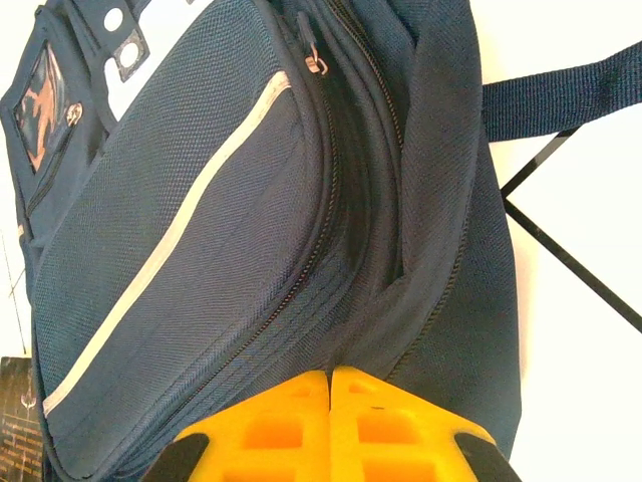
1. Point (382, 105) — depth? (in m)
Approximately 0.145 m
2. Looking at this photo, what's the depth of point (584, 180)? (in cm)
Approximately 13.7 cm
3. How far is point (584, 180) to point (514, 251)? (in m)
Approximately 0.034 m
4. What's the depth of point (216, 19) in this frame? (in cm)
Approximately 16.0 cm
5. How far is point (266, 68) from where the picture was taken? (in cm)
Approximately 14.6 cm
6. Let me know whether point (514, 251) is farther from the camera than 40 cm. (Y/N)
N
